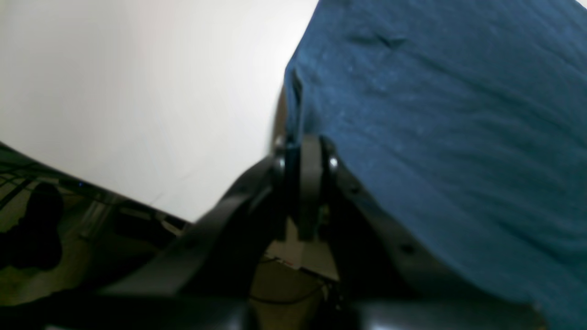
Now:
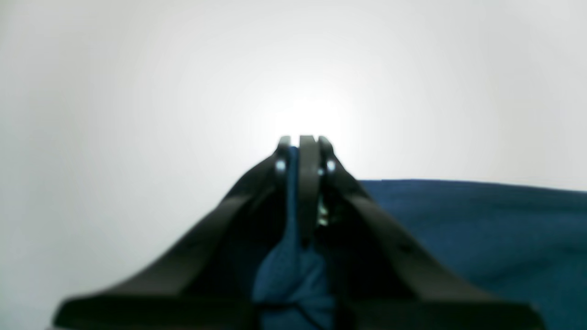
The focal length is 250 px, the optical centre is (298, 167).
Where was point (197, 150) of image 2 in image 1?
out of view
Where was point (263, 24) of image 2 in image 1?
out of view
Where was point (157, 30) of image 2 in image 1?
out of view
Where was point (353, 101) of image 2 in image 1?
out of view
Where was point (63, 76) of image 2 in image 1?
out of view
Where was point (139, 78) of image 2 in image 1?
out of view
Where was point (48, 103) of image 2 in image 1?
out of view
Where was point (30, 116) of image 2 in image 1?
out of view
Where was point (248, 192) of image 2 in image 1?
on the gripper
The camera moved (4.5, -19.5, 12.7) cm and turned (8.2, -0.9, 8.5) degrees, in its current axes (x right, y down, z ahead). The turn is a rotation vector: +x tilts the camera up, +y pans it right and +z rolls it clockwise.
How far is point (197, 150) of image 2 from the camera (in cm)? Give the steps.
Same point in image 1: out of view, so can't triangulate
Estimated depth: about 14.3 cm
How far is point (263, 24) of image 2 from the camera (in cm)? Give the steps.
Same point in image 1: out of view, so can't triangulate
Estimated depth: about 18.0 cm
